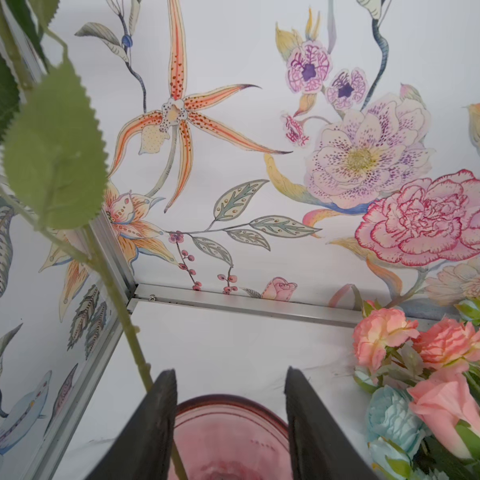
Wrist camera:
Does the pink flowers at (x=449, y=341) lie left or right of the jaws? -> Right
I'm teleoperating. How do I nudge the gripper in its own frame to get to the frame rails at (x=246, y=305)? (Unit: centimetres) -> 2.3 cm right, 20.9 cm down, 28.2 cm forward
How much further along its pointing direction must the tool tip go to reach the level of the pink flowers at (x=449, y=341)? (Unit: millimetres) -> 128 mm
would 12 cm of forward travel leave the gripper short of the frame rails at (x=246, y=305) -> Yes
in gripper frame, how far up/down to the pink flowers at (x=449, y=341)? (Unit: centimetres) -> 11.8 cm down
